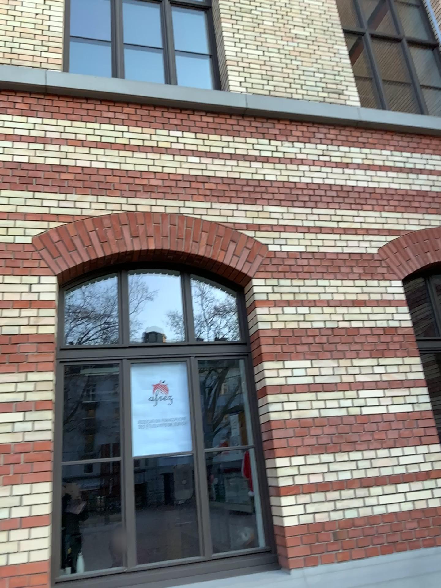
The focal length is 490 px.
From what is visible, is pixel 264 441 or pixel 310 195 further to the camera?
pixel 310 195

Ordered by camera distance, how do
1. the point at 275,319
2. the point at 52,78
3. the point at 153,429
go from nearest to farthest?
the point at 153,429, the point at 275,319, the point at 52,78

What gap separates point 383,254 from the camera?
4824 millimetres

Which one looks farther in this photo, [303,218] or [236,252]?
[303,218]

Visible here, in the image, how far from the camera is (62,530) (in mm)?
3430

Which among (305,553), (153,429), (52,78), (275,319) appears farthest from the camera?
(52,78)

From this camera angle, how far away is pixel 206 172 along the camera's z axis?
186 inches

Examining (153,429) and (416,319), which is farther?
(416,319)

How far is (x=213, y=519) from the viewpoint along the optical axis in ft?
12.8

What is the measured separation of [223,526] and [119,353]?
5.32 ft

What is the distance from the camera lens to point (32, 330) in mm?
3768

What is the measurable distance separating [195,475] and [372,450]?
1.50 meters

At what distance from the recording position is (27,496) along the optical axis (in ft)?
11.0

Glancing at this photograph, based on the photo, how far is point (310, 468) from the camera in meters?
3.94

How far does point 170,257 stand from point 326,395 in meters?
1.82

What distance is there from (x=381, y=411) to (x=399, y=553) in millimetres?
1098

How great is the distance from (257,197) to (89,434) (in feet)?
8.63

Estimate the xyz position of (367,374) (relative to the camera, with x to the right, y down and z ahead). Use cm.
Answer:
(132, 77, 434)

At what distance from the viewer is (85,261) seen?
161 inches

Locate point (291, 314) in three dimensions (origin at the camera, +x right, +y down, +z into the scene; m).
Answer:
(0.65, 0.24, 4.38)

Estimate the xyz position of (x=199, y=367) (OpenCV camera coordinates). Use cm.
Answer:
(-17, 70, 427)

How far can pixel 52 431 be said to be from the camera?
139 inches

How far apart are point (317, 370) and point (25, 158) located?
124 inches
